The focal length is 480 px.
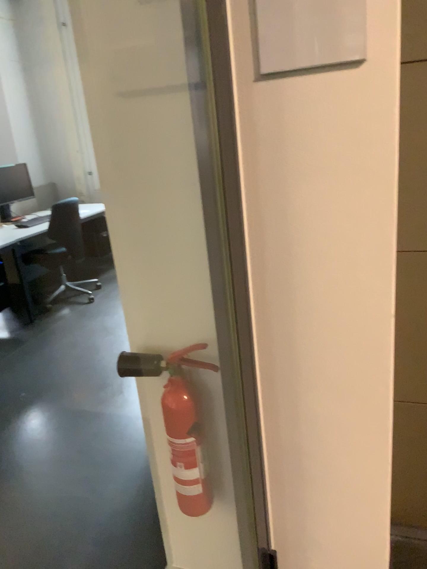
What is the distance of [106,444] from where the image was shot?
2.40 m

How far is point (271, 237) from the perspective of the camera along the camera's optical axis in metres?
1.12

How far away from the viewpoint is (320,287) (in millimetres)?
1119

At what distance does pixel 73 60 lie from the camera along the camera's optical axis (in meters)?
2.06

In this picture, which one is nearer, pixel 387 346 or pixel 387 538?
pixel 387 346

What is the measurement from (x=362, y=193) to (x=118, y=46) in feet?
2.11

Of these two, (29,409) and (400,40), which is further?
(29,409)

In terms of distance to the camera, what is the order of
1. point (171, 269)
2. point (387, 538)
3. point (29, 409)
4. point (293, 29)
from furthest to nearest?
point (29, 409)
point (387, 538)
point (171, 269)
point (293, 29)

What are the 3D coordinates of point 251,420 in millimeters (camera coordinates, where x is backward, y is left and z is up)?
(-1297, -106, -387)

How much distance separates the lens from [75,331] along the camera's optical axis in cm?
255

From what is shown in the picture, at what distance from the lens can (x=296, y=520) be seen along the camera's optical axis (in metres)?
1.37

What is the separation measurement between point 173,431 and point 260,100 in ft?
2.89

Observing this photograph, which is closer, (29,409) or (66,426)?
(66,426)

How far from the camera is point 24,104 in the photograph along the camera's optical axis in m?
2.18

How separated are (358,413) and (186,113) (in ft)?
2.77

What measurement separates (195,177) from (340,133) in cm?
34

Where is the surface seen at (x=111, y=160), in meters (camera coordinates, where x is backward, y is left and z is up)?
(-1.19, 0.25, 0.30)

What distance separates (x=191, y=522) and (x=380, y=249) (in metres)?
1.06

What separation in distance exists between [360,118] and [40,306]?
2067mm

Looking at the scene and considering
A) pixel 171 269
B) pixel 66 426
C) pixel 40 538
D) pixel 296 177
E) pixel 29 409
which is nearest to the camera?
pixel 296 177

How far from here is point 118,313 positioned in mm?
2426

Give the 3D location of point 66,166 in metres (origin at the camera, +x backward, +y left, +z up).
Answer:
(-2.22, 0.68, 0.52)

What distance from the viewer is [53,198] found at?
2.32 m
